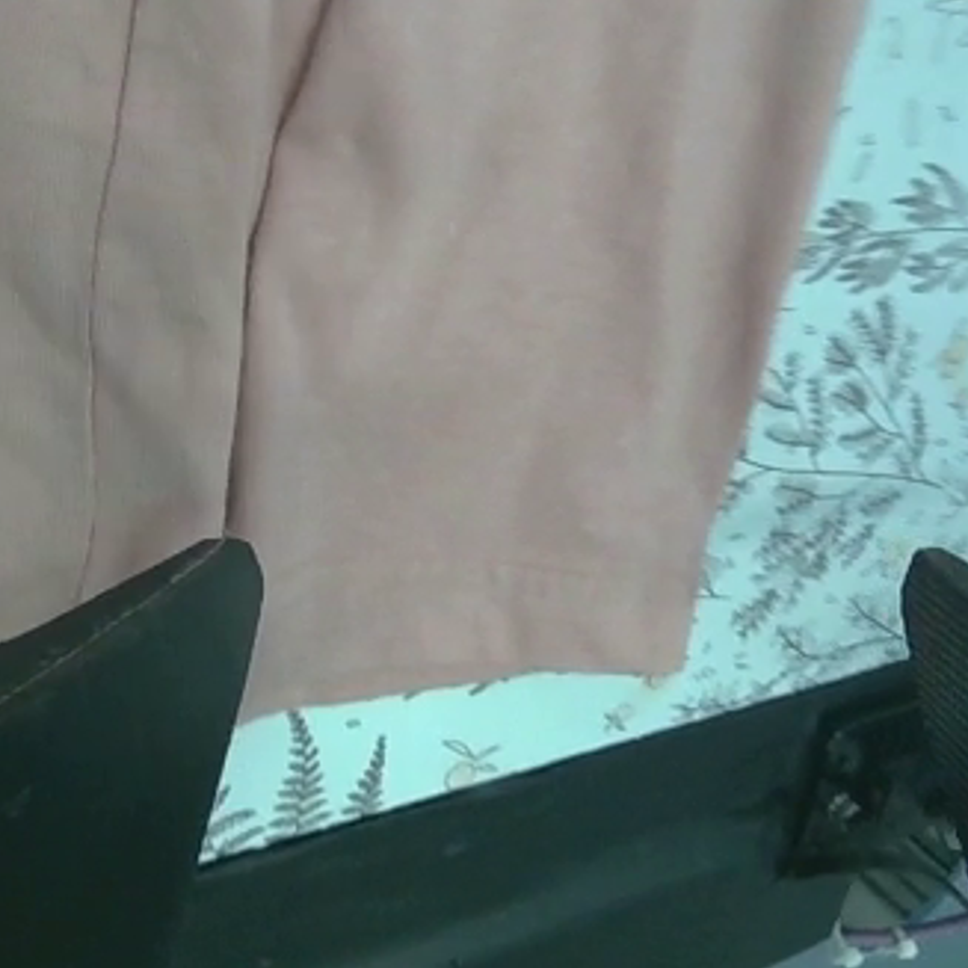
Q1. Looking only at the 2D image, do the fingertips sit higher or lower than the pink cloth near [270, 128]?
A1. The fingertips are lower in the 2D image.

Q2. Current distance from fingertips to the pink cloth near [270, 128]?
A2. The pink cloth is 0.102 metres away.

